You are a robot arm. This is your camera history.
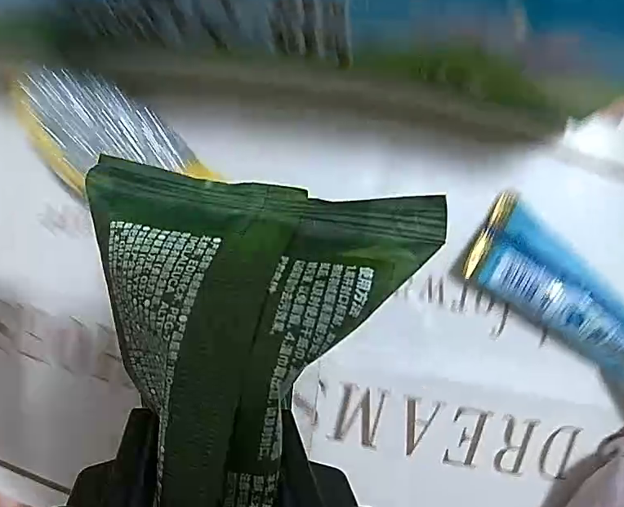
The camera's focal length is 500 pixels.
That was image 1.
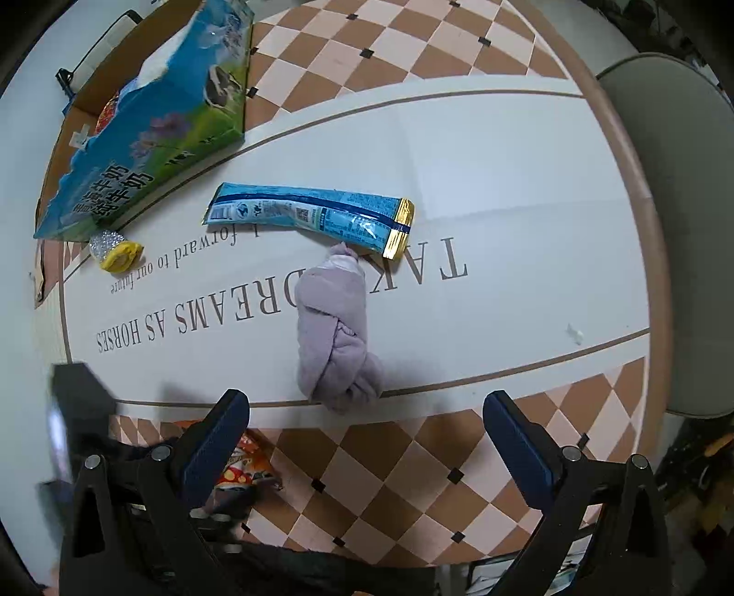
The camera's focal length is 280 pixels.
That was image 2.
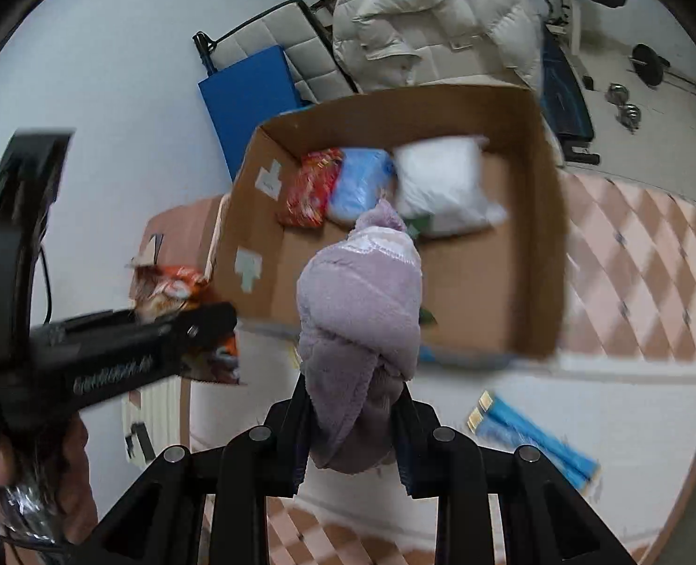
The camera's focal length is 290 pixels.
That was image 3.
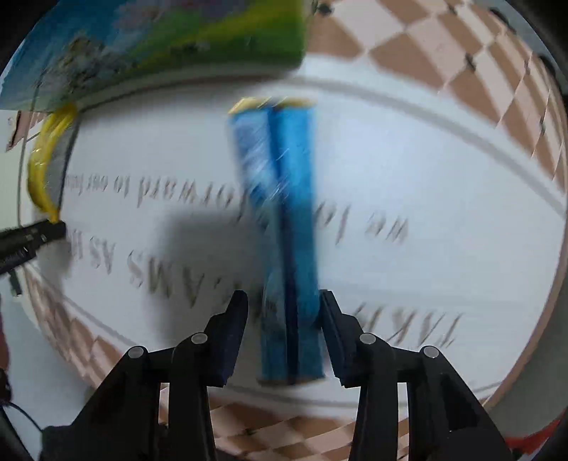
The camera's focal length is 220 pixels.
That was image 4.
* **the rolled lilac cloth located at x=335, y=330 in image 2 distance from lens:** 7.1 inches
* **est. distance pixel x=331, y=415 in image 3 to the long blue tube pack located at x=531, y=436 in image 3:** 9.9 inches
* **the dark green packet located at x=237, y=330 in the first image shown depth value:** 3.6 inches
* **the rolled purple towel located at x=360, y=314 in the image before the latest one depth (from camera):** 3.3 inches
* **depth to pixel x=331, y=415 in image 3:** 3.4 inches
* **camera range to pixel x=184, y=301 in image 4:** 5.1 inches
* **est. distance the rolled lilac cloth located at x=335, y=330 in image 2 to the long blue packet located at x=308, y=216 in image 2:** 3.1 inches
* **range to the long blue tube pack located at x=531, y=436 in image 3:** 8.4 inches
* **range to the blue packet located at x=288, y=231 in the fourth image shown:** 4.2 inches
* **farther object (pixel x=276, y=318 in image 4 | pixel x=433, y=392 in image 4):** pixel x=276, y=318 in image 4
